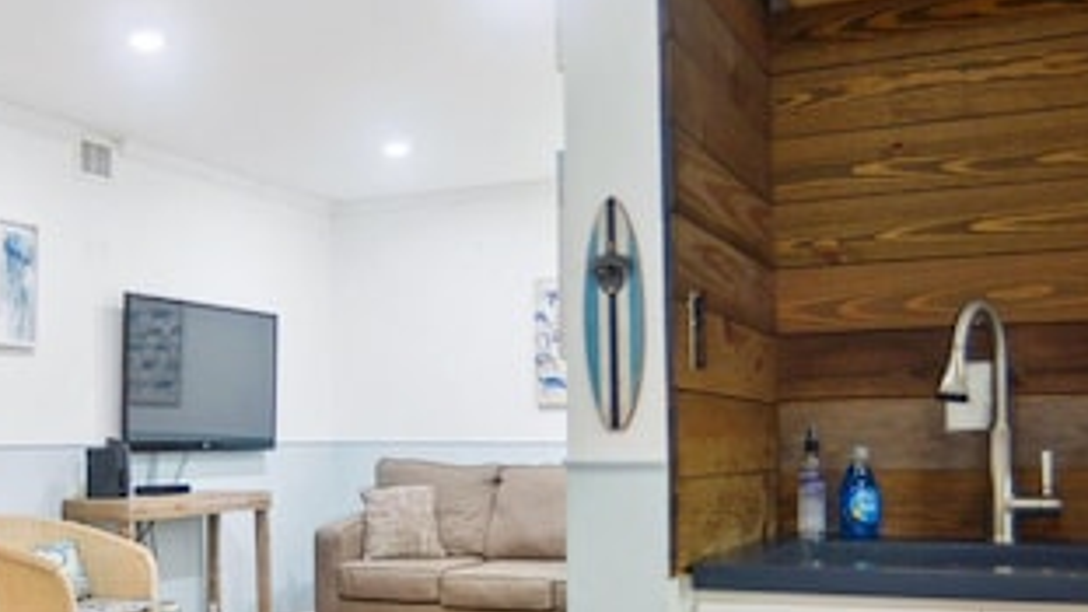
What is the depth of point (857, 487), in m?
2.035
